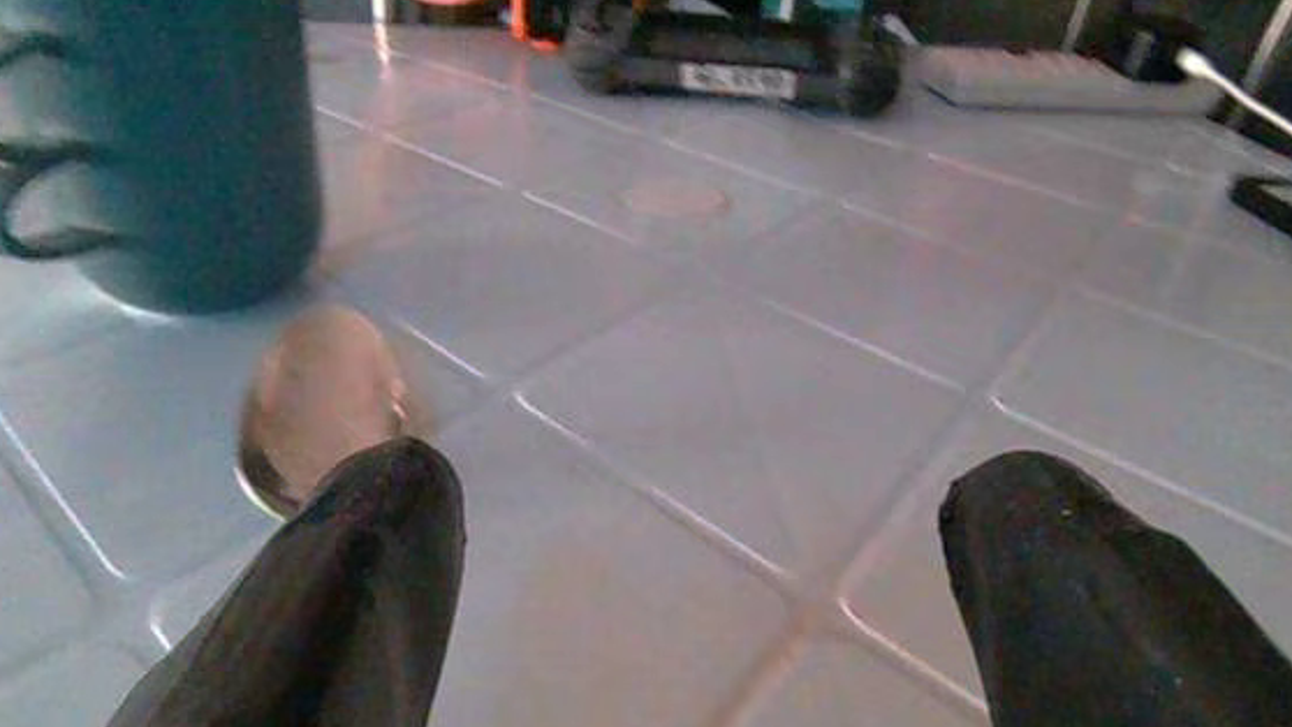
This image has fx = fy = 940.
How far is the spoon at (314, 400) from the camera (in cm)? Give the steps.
Physical span: about 4.5 cm
Edge pixels: (238, 457), (387, 347)
Span in pixels = sqrt((387 - 238)^2 + (457 - 347)^2) = 185 px
Distance = focal length * physical span / span in pixels = 940 * 4.5 / 185 = 22.9 cm
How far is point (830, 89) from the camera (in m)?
0.486
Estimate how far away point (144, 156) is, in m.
0.238
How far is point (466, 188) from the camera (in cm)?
37.8
